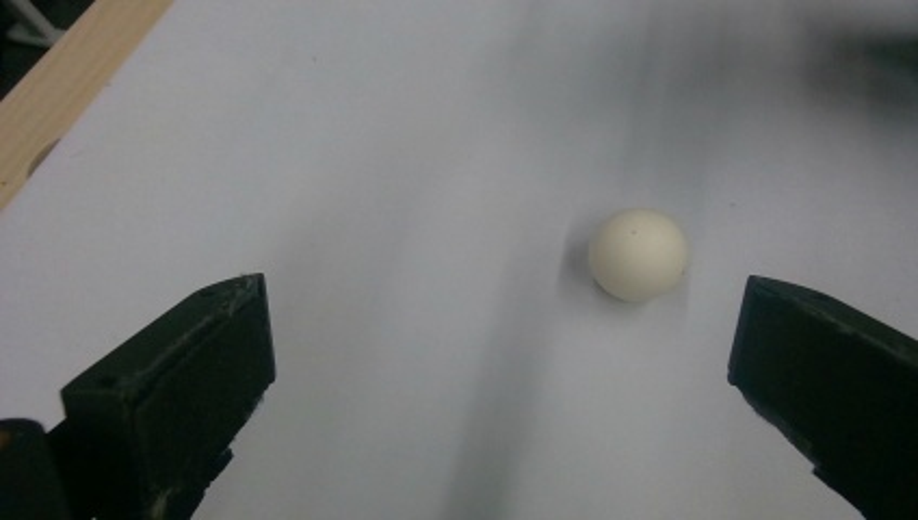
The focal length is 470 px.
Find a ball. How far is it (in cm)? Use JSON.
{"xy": [639, 254], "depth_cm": 18.3}
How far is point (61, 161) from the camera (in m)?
0.27
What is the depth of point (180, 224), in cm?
24.6
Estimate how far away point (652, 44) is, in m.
0.28
